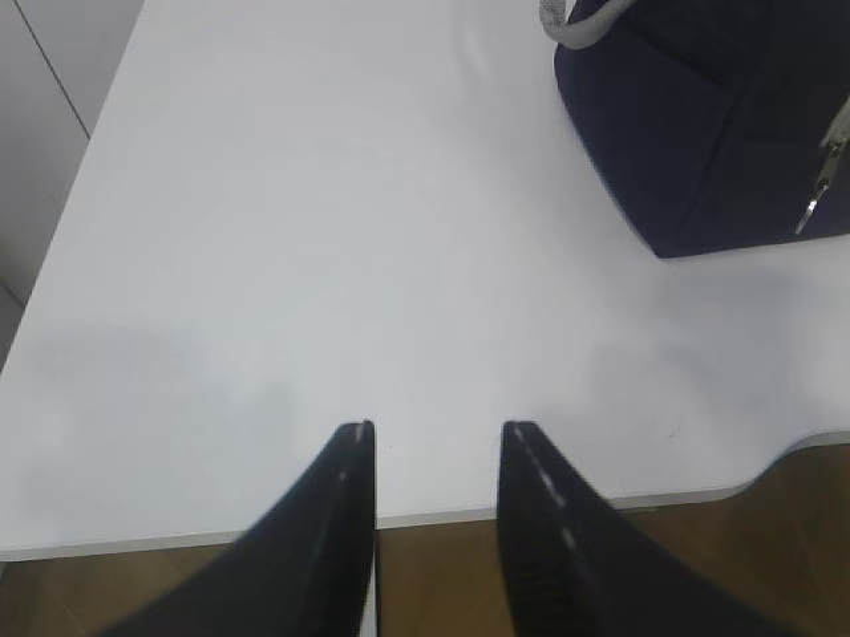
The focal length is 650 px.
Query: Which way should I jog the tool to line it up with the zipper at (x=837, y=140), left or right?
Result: Right, no doubt.
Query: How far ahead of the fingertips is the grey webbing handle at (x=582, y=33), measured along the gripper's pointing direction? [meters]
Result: 0.311 m along the approach axis.
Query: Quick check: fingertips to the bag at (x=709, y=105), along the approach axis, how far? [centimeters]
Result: 25.6 cm or so.
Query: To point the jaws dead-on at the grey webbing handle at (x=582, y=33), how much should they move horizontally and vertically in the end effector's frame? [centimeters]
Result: Shift 8.7 cm right and 7.8 cm up.
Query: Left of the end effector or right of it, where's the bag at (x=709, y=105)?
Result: Right, as far as I can tell.
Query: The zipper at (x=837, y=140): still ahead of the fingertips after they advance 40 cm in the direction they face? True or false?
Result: False
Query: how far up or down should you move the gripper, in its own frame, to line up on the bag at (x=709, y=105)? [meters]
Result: The up/down offset of the bag at (x=709, y=105) from the tool axis, in the tool frame, is 0.043 m up.
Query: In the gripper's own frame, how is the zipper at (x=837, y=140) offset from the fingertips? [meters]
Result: Move the gripper 0.215 m right, 0.025 m up and 0.257 m forward.
